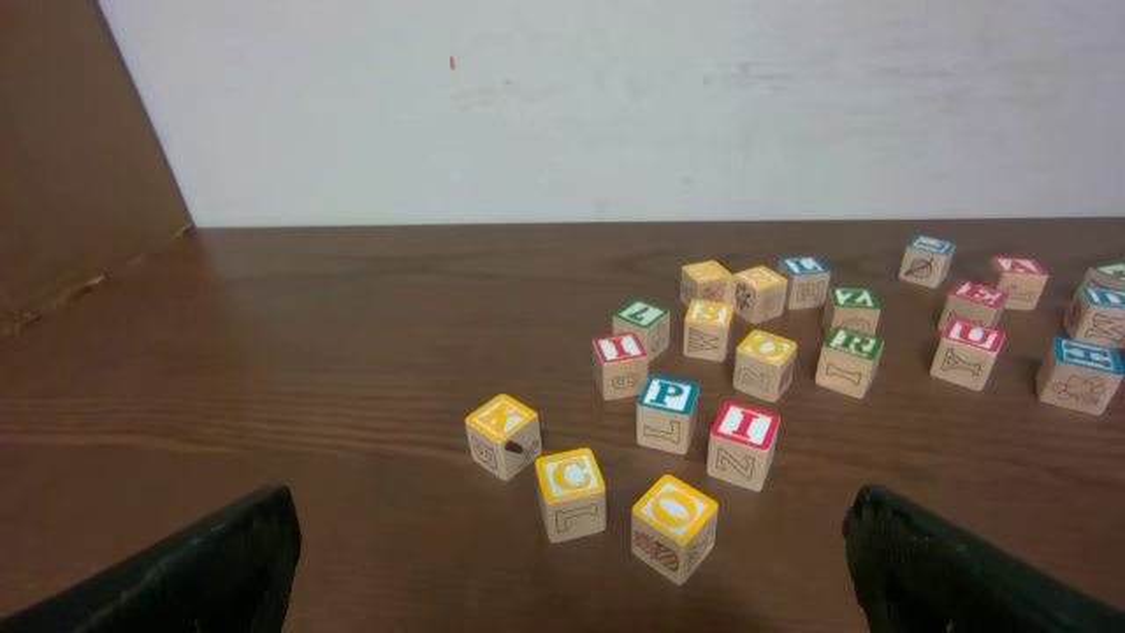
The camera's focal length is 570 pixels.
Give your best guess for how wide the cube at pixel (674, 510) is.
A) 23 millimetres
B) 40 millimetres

B)

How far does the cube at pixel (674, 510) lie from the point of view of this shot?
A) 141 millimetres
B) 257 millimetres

B)

